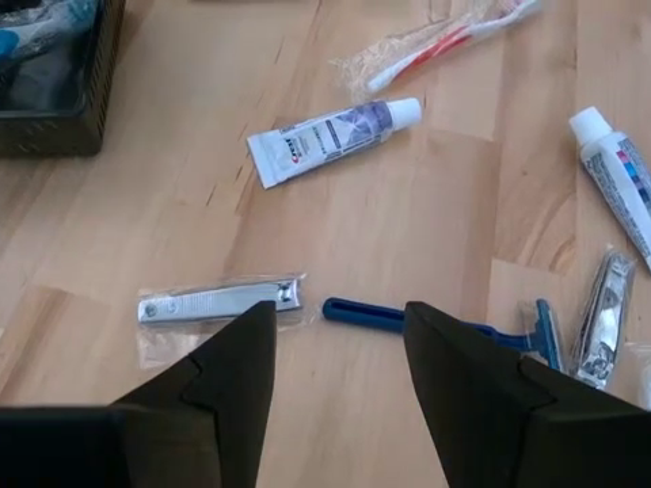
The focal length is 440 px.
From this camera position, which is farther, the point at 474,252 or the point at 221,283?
the point at 474,252

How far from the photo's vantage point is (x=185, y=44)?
0.287m

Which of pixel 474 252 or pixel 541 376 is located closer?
pixel 541 376

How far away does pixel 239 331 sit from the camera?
8.6 centimetres

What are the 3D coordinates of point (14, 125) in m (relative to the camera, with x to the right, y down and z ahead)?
(-0.148, -0.057, 0.200)

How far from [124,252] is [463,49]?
0.256m

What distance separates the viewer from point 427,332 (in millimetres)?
90

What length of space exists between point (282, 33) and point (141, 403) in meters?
0.290

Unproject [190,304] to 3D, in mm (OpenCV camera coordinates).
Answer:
(-66, 29, 209)

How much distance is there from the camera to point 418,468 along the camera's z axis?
19.8cm

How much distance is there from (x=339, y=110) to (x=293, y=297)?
117 millimetres

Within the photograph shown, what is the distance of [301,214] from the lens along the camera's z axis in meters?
0.244

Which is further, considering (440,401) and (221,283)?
(221,283)

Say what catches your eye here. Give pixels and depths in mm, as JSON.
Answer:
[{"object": "packeted nail clipper", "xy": [221, 301], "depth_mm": 209}, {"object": "blue razor", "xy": [370, 315], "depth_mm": 218}, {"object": "wrapped red toothbrush", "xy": [442, 38], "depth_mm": 297}]

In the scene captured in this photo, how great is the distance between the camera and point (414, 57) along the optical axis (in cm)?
28.5

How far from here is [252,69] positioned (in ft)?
0.928

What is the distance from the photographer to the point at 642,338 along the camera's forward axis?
0.767ft

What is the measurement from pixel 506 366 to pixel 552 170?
23.6 centimetres
